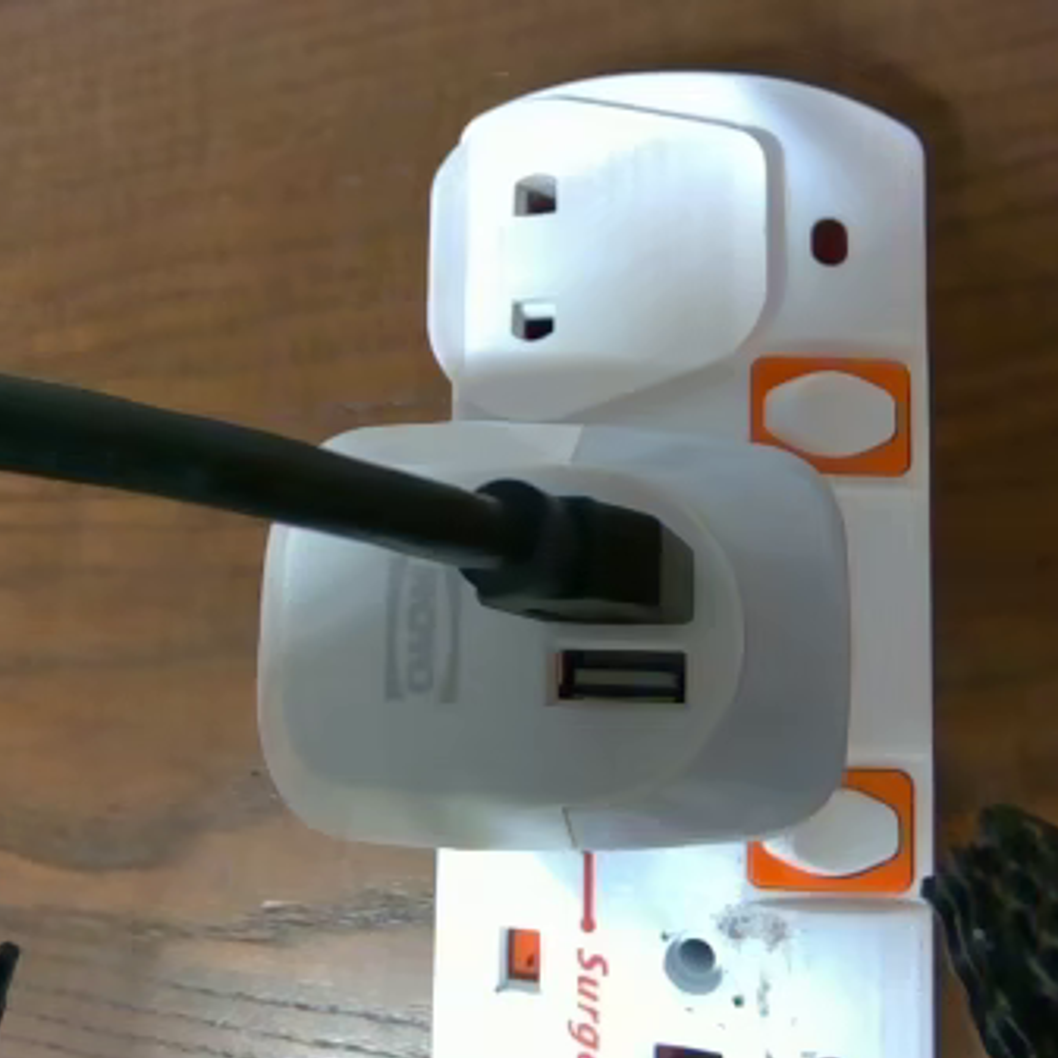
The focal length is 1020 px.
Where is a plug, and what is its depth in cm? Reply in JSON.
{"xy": [472, 726], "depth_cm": 11.0}
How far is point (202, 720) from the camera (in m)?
0.188
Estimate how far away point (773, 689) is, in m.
0.102
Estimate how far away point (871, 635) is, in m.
0.132
